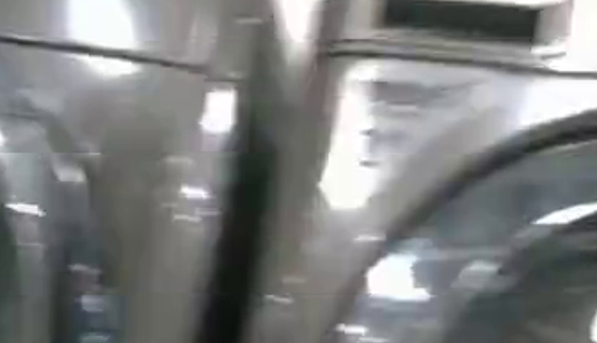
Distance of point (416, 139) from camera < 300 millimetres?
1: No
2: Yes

1

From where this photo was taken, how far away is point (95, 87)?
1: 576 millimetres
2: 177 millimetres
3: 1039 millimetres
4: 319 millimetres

1

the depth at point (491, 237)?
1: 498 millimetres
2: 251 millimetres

1

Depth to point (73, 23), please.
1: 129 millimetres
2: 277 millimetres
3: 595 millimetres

3

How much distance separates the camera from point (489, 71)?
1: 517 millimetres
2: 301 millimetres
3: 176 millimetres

1

